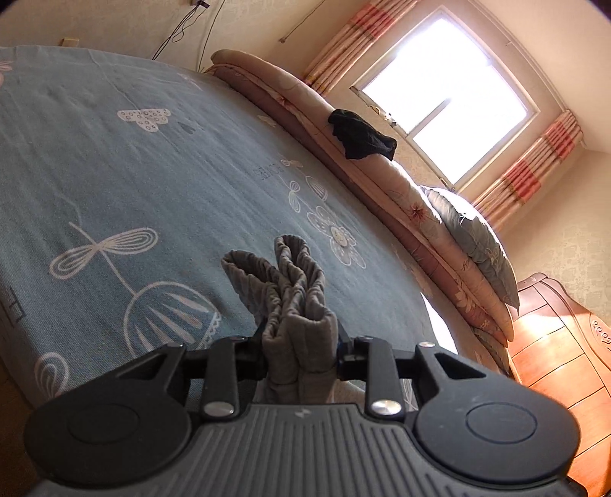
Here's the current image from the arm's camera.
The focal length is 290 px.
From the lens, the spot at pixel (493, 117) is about 2092 millimeters away.
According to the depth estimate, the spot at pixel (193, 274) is 276 millimeters from the camera.
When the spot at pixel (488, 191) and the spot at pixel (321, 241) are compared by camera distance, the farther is the spot at pixel (488, 191).
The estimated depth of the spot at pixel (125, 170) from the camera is 291 millimeters.
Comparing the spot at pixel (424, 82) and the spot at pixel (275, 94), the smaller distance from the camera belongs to the spot at pixel (275, 94).
